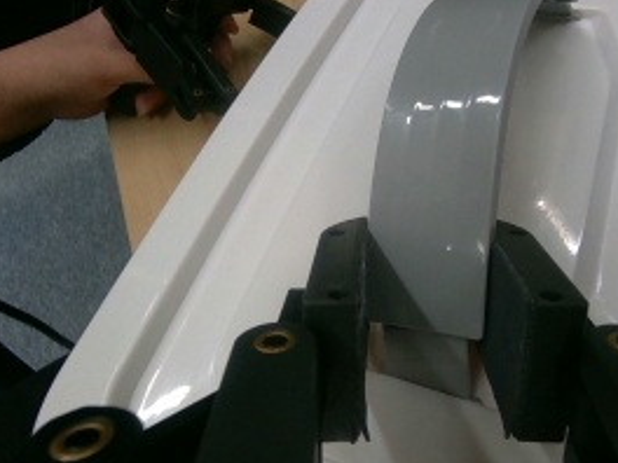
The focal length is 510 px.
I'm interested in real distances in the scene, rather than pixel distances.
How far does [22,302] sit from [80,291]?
0.14m

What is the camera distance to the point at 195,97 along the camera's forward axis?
30.4 cm

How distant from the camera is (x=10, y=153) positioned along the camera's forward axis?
14.88 inches

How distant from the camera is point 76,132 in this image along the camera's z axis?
1.47 m

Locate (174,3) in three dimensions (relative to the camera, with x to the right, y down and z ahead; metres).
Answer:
(-0.077, -0.133, 0.310)

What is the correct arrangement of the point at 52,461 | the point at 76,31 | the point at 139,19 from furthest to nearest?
the point at 76,31, the point at 139,19, the point at 52,461

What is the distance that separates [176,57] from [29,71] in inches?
4.25

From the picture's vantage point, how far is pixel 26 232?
4.219ft

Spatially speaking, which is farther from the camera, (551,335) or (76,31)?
(76,31)

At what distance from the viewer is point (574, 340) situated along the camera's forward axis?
6.9 cm

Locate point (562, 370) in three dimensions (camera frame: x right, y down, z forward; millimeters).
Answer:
(38, 21, 71)

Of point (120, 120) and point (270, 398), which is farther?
point (120, 120)

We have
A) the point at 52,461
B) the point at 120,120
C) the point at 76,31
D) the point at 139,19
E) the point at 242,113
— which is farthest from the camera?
the point at 120,120

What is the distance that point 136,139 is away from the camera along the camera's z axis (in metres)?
0.39

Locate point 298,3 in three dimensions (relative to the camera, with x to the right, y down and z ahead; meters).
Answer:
(-0.008, -0.192, 0.434)

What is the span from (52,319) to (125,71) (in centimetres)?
92.9

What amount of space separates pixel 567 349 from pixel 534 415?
0.042 ft

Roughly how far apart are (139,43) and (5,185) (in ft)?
4.23

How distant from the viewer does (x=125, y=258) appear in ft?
3.79

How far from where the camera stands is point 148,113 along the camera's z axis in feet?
1.30

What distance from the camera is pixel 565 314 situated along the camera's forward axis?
68 mm

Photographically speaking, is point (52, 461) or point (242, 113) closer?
point (52, 461)

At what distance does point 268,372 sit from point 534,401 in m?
0.04
